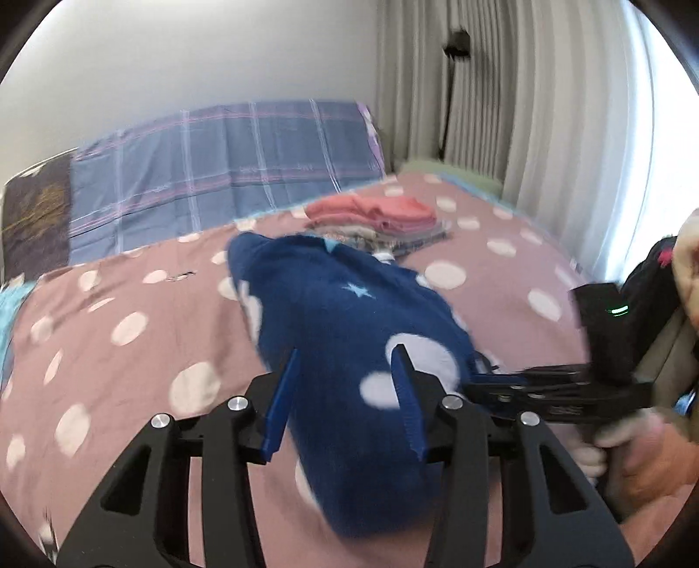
Prompt: Where along the depth axis is pixel 289,230, counting from the camera? Tell me briefly.
Response: Pixel 289,230 lies at roughly 80 cm from the camera.

Prompt: is pixel 168,420 behind pixel 307,143 depth-wise
Answer yes or no.
Response: no

Prompt: What depth would a depth sensor at the camera report for pixel 555,285? Tell me briefly.
Response: From the lens, pixel 555,285 is about 43 cm away.

Prompt: Guess how far pixel 430,67 is from the lens. Tell me briefly.
Response: Pixel 430,67 sits 108 cm from the camera.

Prompt: Which is nearest the camera out of pixel 465,406 and pixel 275,114? Tell me briefly.
Response: Looking at pixel 465,406 and pixel 275,114, what sits nearer the lens is pixel 465,406.

